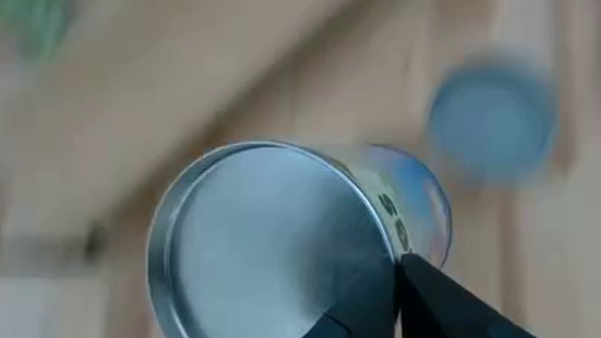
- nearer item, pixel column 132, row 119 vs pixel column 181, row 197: pixel column 181, row 197
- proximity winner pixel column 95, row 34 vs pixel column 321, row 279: pixel column 321, row 279
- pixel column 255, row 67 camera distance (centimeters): 29.1
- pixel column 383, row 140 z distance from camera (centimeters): 30.3
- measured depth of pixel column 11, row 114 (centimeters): 33.8
